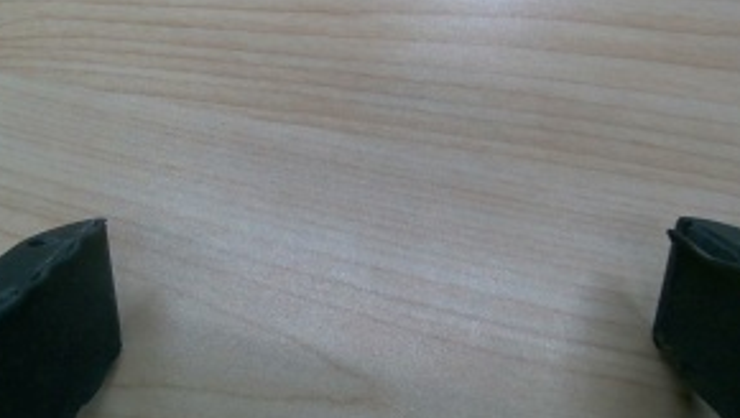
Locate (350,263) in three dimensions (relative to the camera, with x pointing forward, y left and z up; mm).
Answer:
(103, 4, -10)

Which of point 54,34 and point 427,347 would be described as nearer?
point 427,347

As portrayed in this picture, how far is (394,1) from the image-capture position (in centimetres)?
13.2

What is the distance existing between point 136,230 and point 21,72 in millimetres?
50

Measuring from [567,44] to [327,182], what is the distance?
6.5cm

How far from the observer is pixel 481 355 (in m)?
0.097

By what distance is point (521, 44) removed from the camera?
0.421 feet

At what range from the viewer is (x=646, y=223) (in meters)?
0.109

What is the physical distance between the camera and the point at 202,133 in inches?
4.47

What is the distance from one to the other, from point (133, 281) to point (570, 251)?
8.1 centimetres

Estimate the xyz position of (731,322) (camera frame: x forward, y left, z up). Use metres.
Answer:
(0.073, -0.046, -0.014)

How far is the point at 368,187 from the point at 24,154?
71 millimetres

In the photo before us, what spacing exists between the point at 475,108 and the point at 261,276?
5.7cm

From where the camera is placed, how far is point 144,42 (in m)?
0.124

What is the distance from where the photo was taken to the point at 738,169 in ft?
0.381

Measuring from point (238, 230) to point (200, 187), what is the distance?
0.041ft

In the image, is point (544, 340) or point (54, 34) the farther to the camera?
point (54, 34)

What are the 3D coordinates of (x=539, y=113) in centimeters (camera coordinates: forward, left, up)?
(12.0, -3.6, 2.0)

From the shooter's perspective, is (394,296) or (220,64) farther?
(220,64)

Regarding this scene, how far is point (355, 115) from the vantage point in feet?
0.385

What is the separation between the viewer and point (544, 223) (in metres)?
0.108
